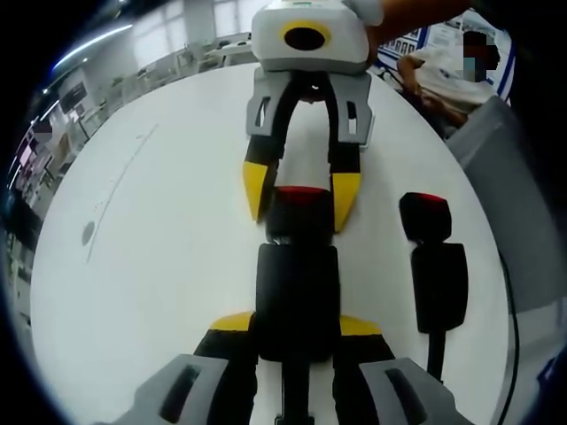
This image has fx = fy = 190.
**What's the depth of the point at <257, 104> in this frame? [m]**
0.132 meters

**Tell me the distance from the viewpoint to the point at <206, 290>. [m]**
0.128 meters

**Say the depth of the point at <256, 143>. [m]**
0.139 meters

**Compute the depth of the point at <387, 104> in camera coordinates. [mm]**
300 millimeters

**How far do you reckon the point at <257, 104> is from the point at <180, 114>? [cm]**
25.3 centimeters

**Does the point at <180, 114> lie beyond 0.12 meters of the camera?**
yes

